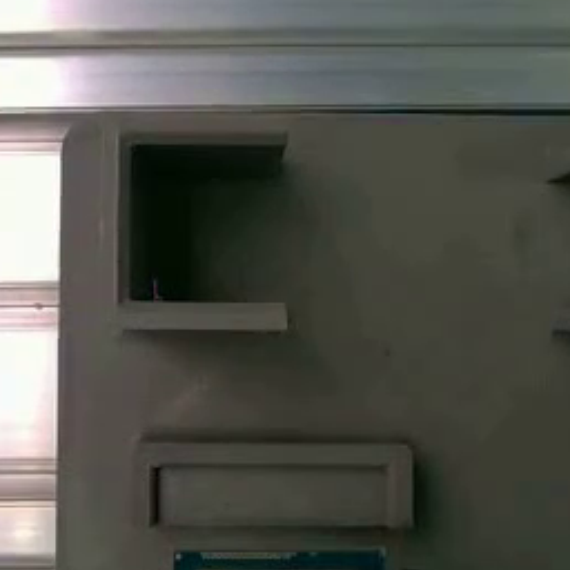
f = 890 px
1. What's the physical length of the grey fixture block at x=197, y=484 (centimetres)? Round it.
6 centimetres.
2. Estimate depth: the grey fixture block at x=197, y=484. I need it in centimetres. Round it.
19 centimetres.
